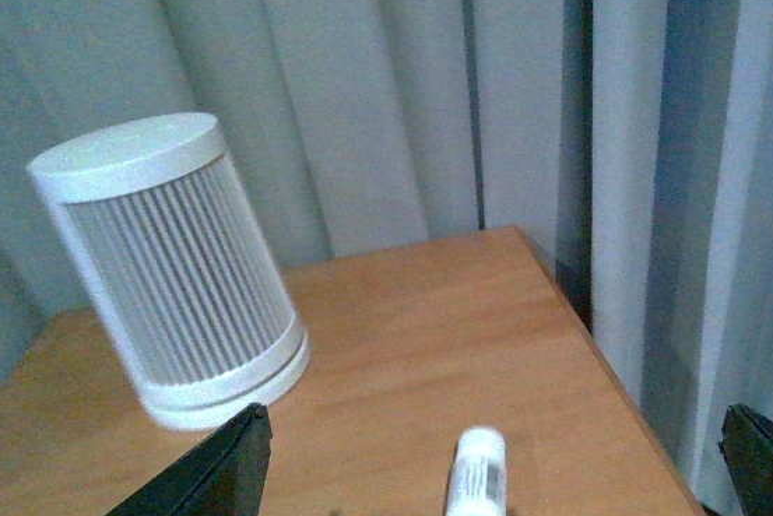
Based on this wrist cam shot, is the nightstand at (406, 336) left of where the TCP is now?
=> Yes.
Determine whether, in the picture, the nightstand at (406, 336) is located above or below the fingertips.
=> Above.
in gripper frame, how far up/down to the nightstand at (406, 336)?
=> 17.1 cm down.
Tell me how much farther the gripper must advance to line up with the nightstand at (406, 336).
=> 28.5 cm forward.
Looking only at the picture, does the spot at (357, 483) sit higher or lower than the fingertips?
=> Lower.
